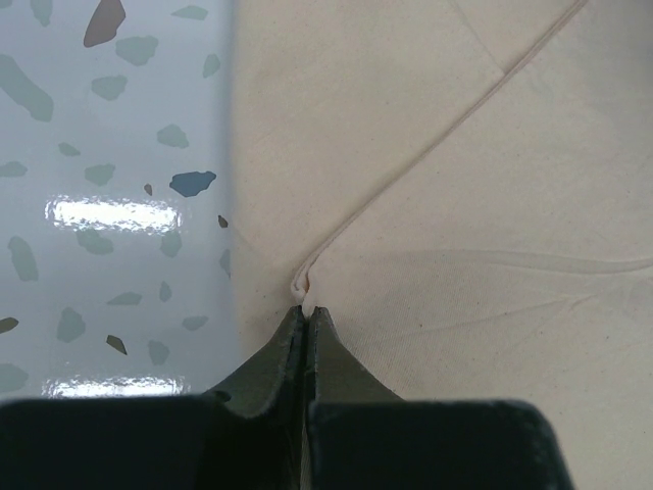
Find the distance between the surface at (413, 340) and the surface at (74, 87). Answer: About 18.4 centimetres.
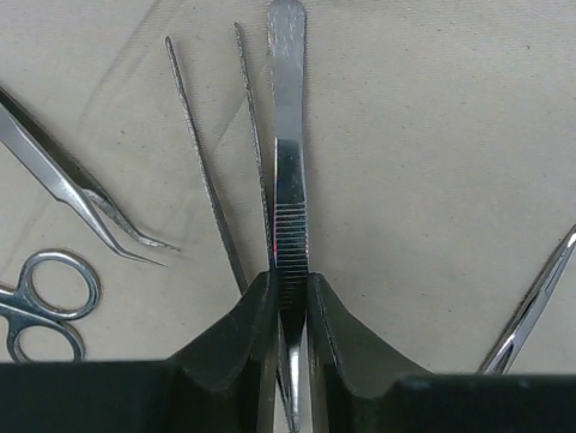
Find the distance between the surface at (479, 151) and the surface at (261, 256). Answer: About 7.5 centimetres.
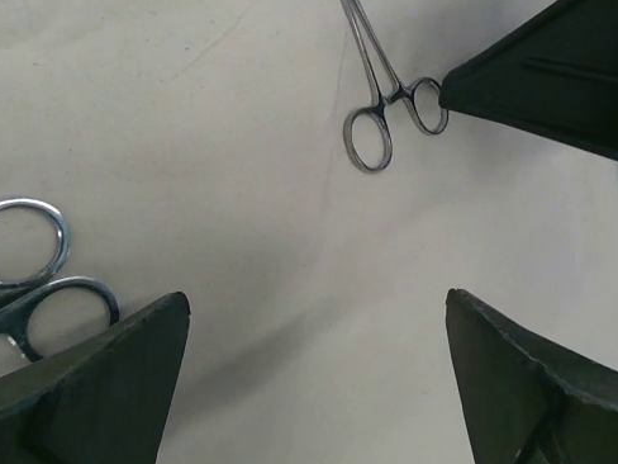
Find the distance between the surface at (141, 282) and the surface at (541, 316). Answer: About 22.4 centimetres.
